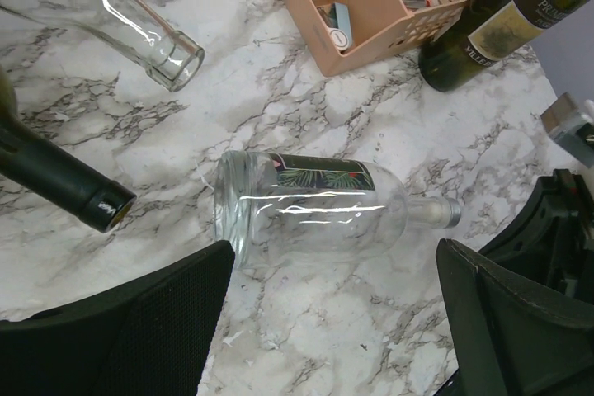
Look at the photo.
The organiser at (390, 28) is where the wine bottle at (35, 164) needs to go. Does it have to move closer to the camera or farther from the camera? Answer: farther
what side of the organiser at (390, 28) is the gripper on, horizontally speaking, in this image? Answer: left
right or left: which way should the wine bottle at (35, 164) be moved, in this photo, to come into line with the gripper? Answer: right
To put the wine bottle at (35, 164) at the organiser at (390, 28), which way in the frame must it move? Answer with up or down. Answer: up
